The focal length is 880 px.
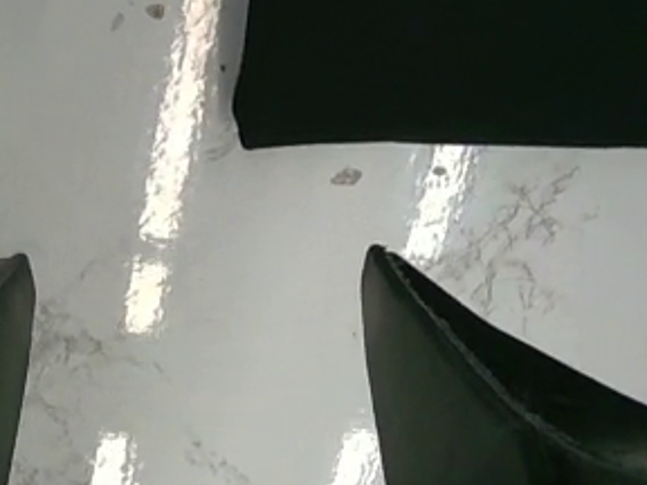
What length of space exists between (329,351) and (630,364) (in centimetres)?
14.1

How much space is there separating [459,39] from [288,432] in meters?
0.15

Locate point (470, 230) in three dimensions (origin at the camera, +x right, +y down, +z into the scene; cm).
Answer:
(5.1, -0.5, 32.4)

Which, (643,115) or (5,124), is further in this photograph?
(643,115)

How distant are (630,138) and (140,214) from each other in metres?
0.17

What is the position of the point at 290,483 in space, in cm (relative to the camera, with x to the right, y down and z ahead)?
(-1.3, 9.1, 34.4)

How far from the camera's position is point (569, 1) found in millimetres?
289

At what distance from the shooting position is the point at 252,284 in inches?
11.72

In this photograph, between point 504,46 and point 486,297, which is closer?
point 504,46

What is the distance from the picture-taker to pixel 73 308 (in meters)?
0.28

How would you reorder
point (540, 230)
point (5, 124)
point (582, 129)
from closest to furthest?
point (5, 124) → point (582, 129) → point (540, 230)

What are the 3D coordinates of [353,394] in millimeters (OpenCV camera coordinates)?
(10, 56, 337)

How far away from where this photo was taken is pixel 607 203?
13.58 inches

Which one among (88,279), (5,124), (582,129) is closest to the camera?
(5,124)

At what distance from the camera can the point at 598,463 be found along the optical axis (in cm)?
6.9

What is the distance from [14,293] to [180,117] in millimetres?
140

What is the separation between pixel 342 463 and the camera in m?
0.35

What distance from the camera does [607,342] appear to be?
378mm

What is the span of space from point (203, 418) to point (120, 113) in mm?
119

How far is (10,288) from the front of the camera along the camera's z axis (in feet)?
0.41

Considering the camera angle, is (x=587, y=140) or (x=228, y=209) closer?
(x=228, y=209)

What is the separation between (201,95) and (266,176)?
0.04 m

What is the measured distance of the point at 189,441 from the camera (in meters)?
0.32
